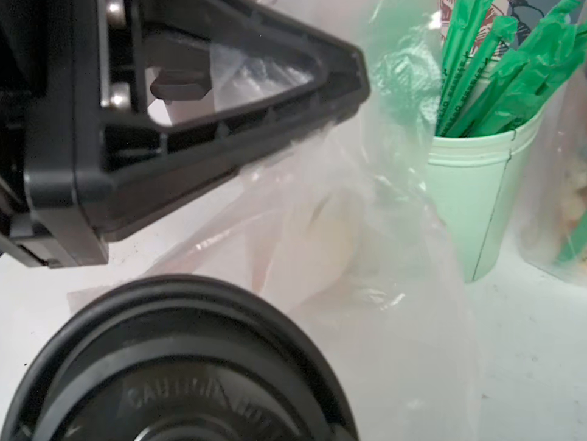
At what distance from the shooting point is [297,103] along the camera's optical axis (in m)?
0.108

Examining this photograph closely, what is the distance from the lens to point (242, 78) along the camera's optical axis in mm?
114

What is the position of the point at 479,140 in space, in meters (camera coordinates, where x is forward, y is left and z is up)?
(0.311, -0.114, 0.049)

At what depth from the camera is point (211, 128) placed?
0.293ft

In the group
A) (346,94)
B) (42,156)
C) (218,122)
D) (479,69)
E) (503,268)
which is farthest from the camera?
(503,268)

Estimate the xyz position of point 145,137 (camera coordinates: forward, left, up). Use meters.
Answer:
(0.079, 0.030, 0.016)

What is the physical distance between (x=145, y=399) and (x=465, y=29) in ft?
1.198

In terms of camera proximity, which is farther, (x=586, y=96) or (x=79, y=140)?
(x=586, y=96)

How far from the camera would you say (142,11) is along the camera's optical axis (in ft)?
0.304

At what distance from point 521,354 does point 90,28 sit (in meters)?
0.393

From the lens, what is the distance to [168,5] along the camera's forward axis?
0.098 metres

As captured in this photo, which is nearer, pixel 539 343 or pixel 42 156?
pixel 42 156

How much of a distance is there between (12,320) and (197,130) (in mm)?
493

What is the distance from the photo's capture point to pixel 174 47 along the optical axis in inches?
4.37

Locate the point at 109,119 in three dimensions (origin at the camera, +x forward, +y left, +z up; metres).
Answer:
(0.072, 0.035, 0.018)

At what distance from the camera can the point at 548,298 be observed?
0.410 m

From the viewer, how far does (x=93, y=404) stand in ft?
0.249

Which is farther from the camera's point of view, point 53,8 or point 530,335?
point 530,335

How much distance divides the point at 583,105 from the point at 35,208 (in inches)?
13.86

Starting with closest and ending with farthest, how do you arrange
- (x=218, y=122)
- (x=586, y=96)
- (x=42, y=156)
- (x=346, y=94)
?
(x=42, y=156) < (x=218, y=122) < (x=346, y=94) < (x=586, y=96)

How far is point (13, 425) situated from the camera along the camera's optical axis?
8.1 cm

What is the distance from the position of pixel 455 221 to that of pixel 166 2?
12.18 inches

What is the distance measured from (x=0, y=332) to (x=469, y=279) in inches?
19.88
